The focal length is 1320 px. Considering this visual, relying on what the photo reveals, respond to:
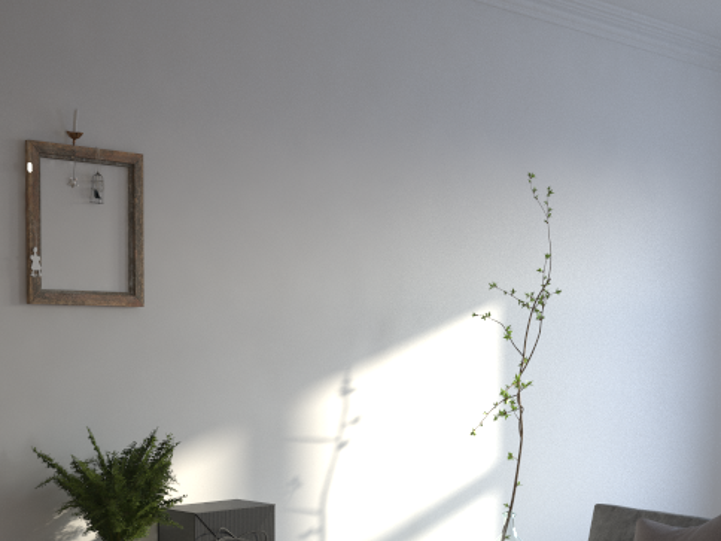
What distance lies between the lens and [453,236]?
5.15 meters

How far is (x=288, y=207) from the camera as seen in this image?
4.57 m

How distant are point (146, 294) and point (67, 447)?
543 mm

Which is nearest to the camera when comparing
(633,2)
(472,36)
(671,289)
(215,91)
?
(215,91)

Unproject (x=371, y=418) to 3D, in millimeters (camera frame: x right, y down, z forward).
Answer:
(41, 540, 4814)

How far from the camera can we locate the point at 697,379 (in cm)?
636

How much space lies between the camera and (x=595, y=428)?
5764 millimetres

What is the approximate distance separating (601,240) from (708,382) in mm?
1114

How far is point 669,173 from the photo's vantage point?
20.4 ft

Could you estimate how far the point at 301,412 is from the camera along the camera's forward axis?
15.0ft

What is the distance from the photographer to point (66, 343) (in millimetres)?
3954

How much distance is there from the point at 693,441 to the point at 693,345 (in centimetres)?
47

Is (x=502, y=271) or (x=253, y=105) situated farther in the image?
(x=502, y=271)

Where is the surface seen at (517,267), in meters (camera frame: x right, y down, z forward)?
(0.64, -0.01, 5.42)

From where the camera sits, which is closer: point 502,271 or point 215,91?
point 215,91

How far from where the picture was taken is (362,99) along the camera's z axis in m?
4.84

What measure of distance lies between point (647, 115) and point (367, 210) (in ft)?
6.13

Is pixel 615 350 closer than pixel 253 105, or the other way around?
pixel 253 105

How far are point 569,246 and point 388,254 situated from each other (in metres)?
1.11

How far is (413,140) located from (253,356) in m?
1.11

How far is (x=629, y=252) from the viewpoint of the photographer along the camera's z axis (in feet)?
19.6

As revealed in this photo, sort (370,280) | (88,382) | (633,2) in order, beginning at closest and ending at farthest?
(88,382)
(370,280)
(633,2)

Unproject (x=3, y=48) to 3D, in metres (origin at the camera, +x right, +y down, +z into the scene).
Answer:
(-1.00, -0.62, 3.86)
